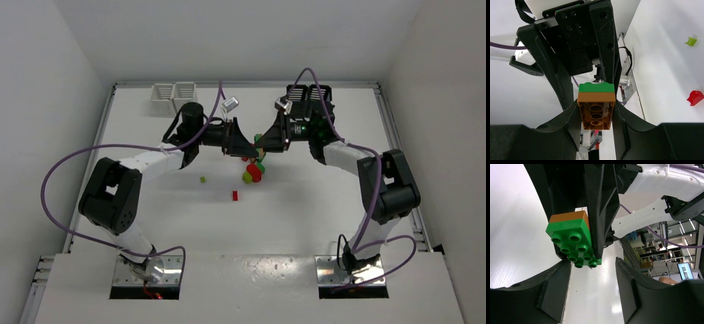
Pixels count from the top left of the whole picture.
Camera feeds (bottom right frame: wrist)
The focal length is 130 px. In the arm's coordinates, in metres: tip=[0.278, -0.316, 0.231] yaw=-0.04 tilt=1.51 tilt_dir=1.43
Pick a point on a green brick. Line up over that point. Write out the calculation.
Green brick: pixel (573, 240)
Where the gripper would land: (492, 288)
Gap right in the image ≈ -0.049 m, after correcting for the viewing angle (in raw pixels, the point is right of the landing spot)
Gap up in the image ≈ -0.008 m, after correcting for the viewing angle (in raw pixels, the point is above the landing spot)
Image right, in the arm's axes = (cos(yaw), sin(yaw)) = (cos(-0.04), sin(-0.04)) = (0.999, -0.040)
Image up, in the arm's axes = (-sin(yaw), cos(yaw)) = (0.040, 0.999)
Move = gap right × image right + gap up × image up = -0.049 × (0.999, -0.040) + (-0.008) × (0.040, 0.999) = (-0.049, -0.006) m
Target = tip + move = (0.278, -0.316) + (-0.049, -0.006) = (0.229, -0.322) m
Distance to move = √((-0.049)² + (-0.006)²) = 0.049 m
Lined up already (within 0.02 m)? 0.049 ≥ 0.02, so no
